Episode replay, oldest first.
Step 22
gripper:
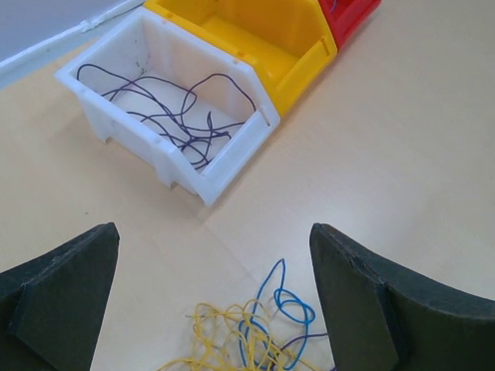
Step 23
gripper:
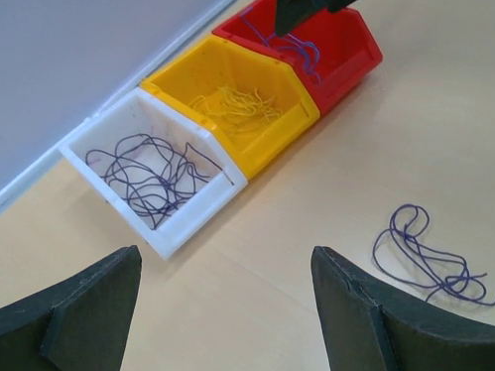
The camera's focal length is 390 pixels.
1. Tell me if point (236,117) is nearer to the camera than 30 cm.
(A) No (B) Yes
A
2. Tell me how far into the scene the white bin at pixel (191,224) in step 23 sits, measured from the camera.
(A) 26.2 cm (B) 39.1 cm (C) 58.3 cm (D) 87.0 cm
B
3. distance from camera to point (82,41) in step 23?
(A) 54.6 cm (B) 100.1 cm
A
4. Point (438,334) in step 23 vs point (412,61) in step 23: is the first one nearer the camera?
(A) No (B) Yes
B
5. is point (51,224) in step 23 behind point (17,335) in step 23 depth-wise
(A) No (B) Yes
B
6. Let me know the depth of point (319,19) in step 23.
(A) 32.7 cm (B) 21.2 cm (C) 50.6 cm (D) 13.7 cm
C
